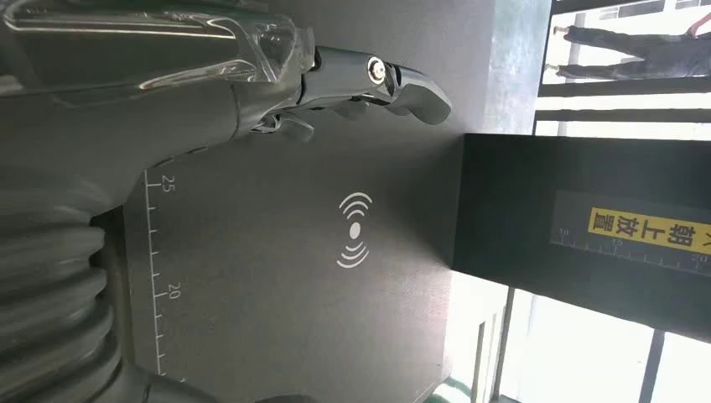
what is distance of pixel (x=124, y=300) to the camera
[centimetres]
12.7 centimetres.
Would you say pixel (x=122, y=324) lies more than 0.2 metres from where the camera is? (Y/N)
N.
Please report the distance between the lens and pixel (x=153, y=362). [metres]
0.138 metres.
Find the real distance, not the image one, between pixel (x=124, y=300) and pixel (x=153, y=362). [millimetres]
30 millimetres.
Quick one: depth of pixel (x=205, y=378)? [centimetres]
15.7 centimetres.
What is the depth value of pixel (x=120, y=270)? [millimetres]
124 millimetres.
